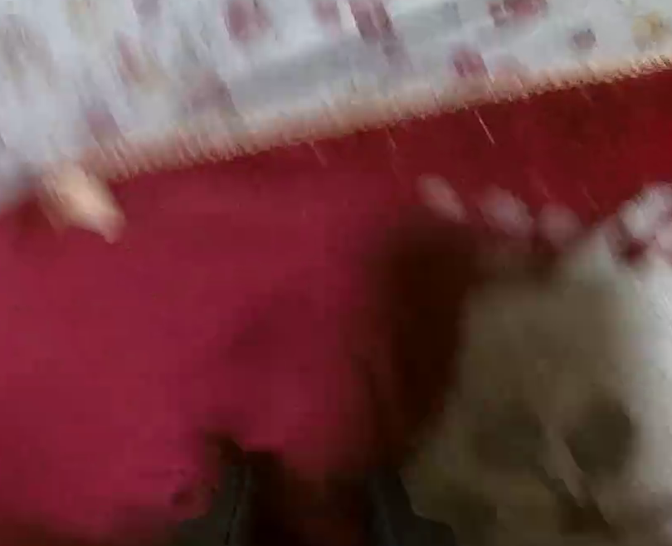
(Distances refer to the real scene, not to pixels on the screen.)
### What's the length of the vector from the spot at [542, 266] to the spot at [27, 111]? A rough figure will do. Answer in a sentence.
In the real scene, the spot at [542, 266] and the spot at [27, 111] are separated by 12 in, point to point.

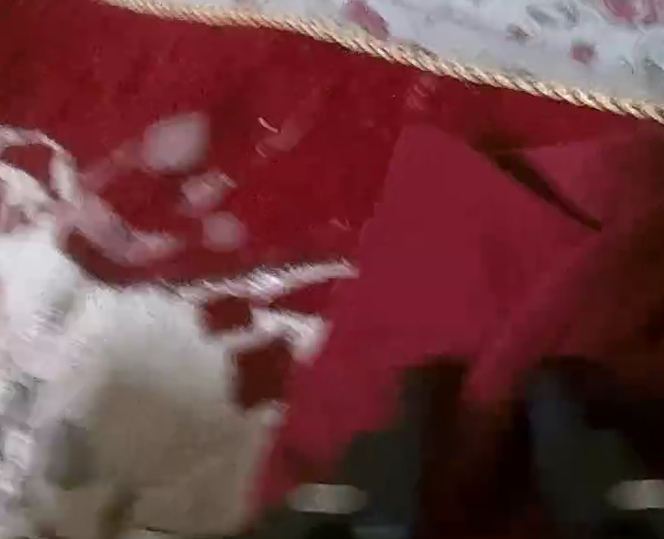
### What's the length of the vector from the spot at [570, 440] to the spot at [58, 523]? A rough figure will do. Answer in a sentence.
In the real scene, the spot at [570, 440] and the spot at [58, 523] are separated by 7 in, point to point.

